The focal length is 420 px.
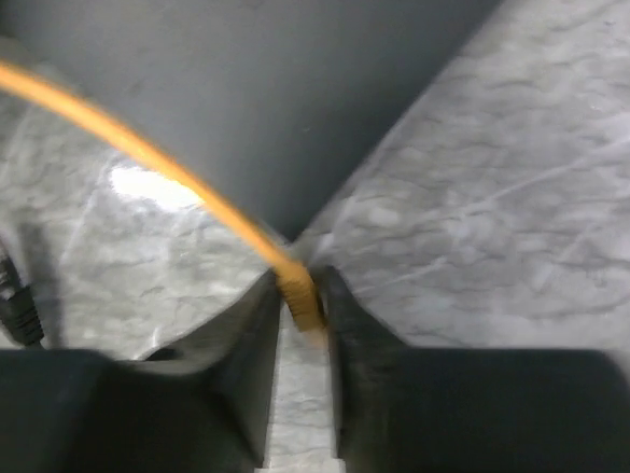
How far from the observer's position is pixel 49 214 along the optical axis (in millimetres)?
147

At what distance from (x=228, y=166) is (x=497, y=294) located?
0.104m

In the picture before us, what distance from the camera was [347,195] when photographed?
0.141 metres

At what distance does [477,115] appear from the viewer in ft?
0.431

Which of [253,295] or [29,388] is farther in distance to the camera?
[253,295]

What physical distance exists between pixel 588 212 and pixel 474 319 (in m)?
0.053

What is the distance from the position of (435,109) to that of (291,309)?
0.265 feet

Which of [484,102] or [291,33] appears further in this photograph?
[484,102]

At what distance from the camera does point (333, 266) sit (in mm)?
144

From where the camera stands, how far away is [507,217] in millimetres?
142

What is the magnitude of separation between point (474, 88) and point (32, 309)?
165 millimetres

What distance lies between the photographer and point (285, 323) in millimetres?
159

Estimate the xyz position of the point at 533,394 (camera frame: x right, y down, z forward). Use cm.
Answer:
(1.7, 1.2, 3.2)

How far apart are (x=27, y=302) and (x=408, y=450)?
6.05 inches

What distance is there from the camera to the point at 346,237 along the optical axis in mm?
146

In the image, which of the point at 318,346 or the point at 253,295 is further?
the point at 318,346

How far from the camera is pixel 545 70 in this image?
0.126 m

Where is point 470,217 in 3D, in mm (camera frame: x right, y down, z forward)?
(52, -7, 142)

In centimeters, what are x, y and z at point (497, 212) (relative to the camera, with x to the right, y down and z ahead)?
(6.1, -0.8, 14.2)

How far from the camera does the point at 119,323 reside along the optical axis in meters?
0.161

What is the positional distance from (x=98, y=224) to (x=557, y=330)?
0.170 meters

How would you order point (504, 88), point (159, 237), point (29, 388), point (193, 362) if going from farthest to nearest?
point (159, 237), point (504, 88), point (193, 362), point (29, 388)

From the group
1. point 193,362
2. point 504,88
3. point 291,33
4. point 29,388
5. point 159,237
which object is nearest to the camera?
point 29,388
